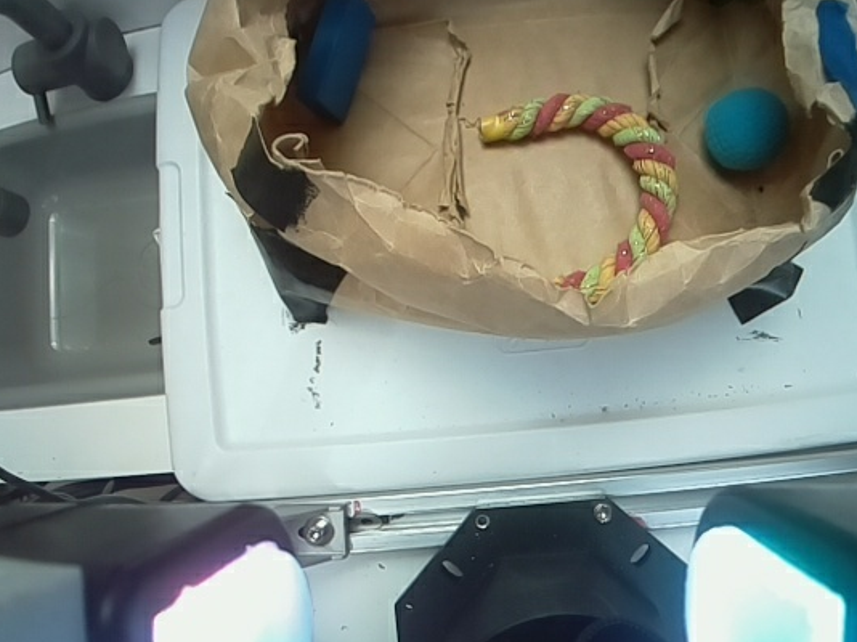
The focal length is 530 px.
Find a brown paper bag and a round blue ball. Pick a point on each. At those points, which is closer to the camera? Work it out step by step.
Brown paper bag: at (451, 230), depth ≈ 15.3 cm
Round blue ball: at (748, 121), depth ≈ 24.5 cm
Comparison: 15.3 < 24.5
Closer: brown paper bag
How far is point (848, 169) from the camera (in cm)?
15.1
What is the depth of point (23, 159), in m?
0.310
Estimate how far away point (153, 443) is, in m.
0.284
